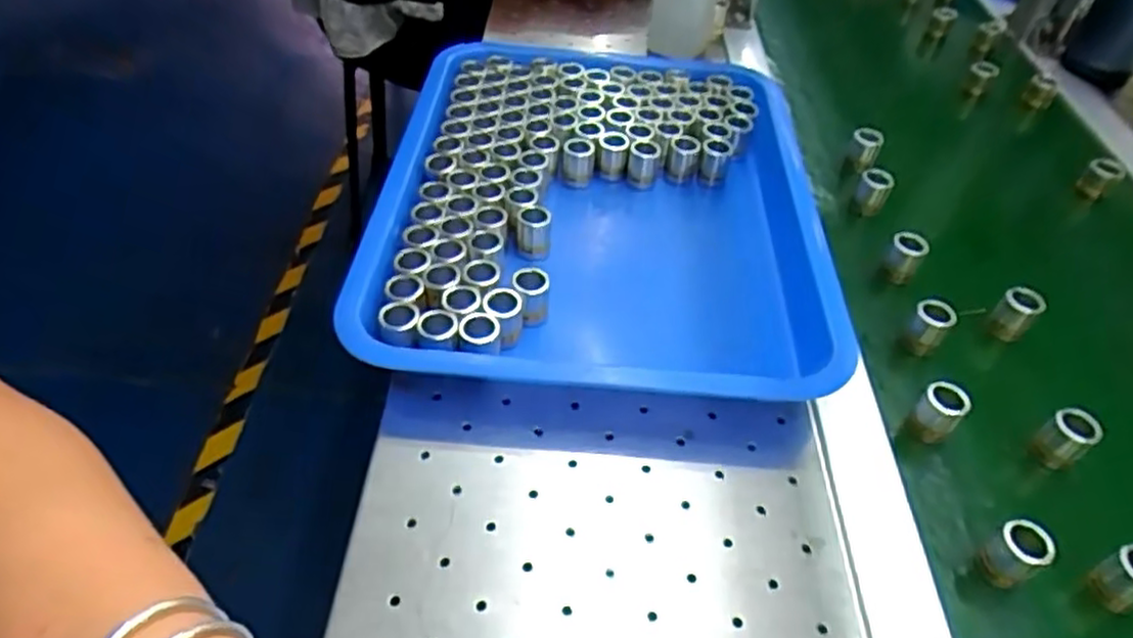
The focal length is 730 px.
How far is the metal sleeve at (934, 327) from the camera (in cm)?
47.0
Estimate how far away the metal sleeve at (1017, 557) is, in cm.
36.2
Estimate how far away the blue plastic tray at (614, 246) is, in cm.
52.8
